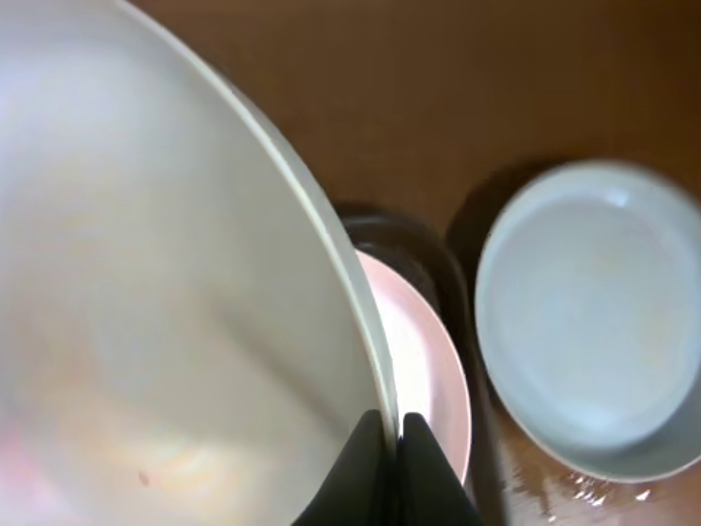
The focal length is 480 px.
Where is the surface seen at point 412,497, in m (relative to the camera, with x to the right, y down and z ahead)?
(0.008, 0.031, 0.062)

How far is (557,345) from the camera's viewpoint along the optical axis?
0.277 m

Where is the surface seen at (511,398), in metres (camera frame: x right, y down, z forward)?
(0.090, 0.075, 0.257)

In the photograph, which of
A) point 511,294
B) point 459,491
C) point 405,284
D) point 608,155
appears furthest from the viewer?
point 608,155

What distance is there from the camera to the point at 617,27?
0.347m

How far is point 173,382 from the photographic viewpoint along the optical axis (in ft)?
0.419

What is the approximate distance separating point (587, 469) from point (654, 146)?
232 mm

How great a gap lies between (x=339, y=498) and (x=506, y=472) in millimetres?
232

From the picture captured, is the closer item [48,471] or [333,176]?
[48,471]

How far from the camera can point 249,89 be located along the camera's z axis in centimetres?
29.3

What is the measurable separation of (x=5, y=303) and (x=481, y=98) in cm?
28.3

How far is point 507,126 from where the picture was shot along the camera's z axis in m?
0.312

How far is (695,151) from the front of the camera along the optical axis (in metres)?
0.329

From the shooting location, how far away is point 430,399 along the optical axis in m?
0.252

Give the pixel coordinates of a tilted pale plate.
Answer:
[120, 263]

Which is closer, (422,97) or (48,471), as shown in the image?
(48,471)

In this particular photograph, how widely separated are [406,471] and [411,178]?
242 mm

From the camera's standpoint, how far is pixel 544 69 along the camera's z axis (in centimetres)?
32.7
